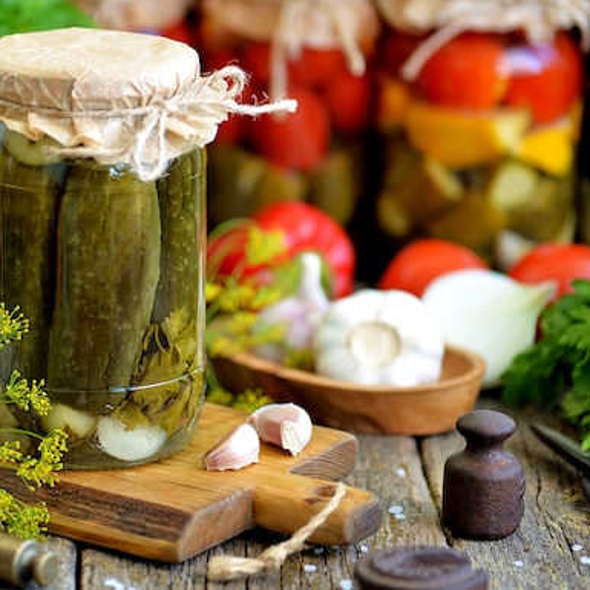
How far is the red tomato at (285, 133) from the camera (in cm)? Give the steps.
Edges: (294, 86), (294, 169)
Physical size ≈ 4.8 cm
Size in pixels = 169 - 86 = 83 px
Focal length ≈ 2260 px
Distance from the camera = focal length × physical size / size in pixels = 2260 × 4.8 / 83 = 130.7 cm
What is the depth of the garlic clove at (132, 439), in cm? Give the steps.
Edges: (96, 431), (165, 443)
Physical size ≈ 3.0 cm
Size in pixels = √((165 - 96)² + (443 - 431)²) = 70 px
Distance from the camera = focal length × physical size / size in pixels = 2260 × 3.0 / 70 = 96.9 cm
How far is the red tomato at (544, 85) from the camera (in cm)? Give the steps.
Edges: (506, 104), (574, 40)
Physical size ≈ 5.3 cm
Size in pixels = √((574 - 506)² + (104 - 40)²) = 93 px
Distance from the camera = focal length × physical size / size in pixels = 2260 × 5.3 / 93 = 128.8 cm
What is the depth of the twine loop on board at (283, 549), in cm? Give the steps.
Edges: (206, 577), (346, 493)
Physical size ≈ 6.6 cm
Size in pixels = √((346 - 206)² + (577 - 493)²) = 163 px
Distance from the camera = focal length × physical size / size in pixels = 2260 × 6.6 / 163 = 91.5 cm
